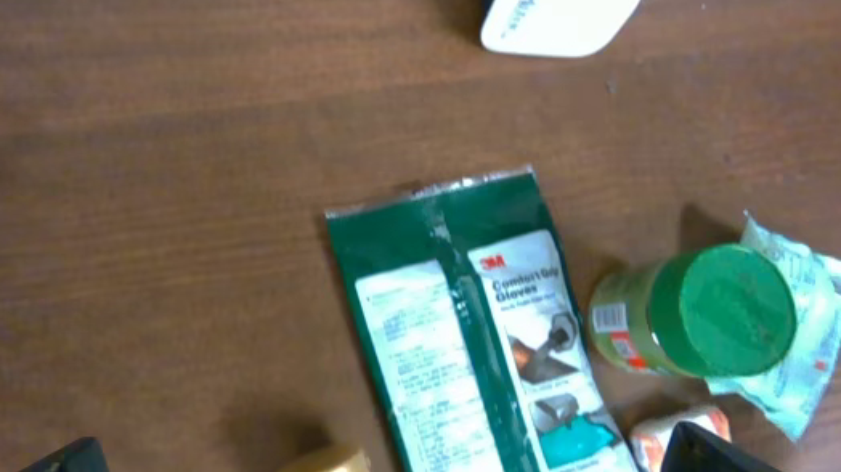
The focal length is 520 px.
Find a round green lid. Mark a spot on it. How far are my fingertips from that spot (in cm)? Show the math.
Where the fingertips would meet: pixel (367, 464), depth ~ 9.5 cm
Round green lid: pixel (723, 313), depth ~ 25.3 cm
Forward = object depth - fingertip depth = 25.3 - 9.5 = 15.8 cm
Right of the fingertips ~ 17.2 cm
Down from the fingertips ~ -1.7 cm
Total distance = sqrt(forward**2 + right**2 + down**2) = sqrt(15.8**2 + 17.2**2 + (-1.7)**2) = 23.4 cm
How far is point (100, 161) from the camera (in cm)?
30.0
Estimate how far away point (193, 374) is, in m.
0.290
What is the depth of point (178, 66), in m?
0.316
